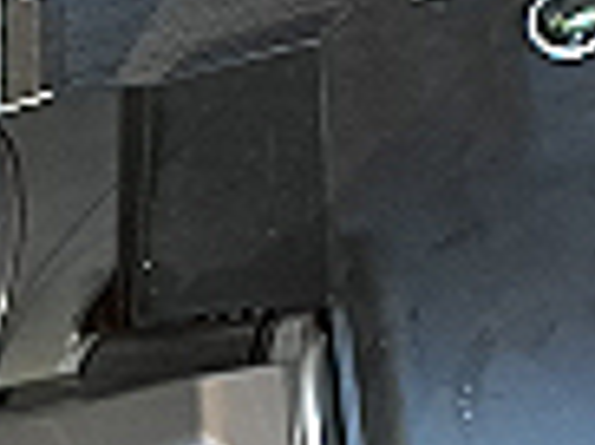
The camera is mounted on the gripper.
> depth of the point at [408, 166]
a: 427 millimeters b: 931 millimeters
a
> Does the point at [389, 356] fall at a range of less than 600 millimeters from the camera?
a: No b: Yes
b
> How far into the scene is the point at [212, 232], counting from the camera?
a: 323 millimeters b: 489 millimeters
b
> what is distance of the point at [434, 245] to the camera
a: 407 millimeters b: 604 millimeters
a
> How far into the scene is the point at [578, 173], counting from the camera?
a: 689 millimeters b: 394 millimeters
b
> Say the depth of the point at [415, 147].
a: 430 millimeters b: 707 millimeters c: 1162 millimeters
a
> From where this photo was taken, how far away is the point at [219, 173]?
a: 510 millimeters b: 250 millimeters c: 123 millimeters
a
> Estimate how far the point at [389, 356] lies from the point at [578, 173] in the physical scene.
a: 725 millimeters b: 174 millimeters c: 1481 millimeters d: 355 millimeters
b
